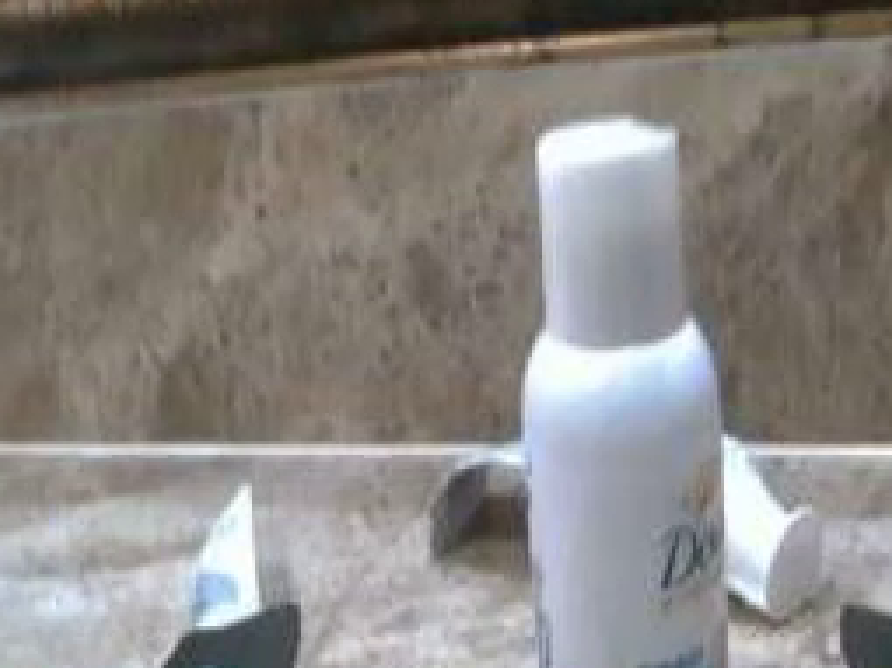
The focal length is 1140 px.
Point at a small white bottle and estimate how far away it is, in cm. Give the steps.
Location: (624, 393)
Endpoints: (526, 444), (719, 439)
Span in pixels = sqrt((719 - 526)**2 + (444 - 439)**2) = 193 px
Actual span ~ 3.6 cm
Depth = focal length * actual span / span in pixels = 1140 * 3.6 / 193 = 21.3 cm
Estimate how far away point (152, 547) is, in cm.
44.9
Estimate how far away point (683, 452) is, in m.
0.208
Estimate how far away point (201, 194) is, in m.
0.507
